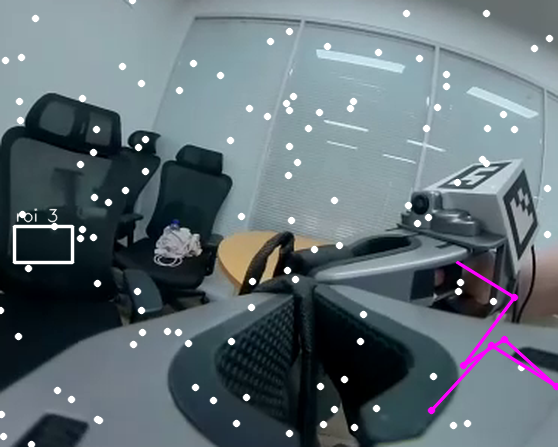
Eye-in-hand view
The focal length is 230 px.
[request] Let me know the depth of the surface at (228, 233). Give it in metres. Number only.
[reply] 1.70
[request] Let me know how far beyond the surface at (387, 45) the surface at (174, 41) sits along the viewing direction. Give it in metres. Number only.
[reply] 0.38
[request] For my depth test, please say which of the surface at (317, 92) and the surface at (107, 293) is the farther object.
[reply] surface at (317, 92)
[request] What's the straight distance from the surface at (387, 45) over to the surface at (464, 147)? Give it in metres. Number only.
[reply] 0.97
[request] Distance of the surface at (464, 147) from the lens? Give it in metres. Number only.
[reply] 1.22
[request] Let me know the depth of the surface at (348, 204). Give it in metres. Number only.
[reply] 1.48
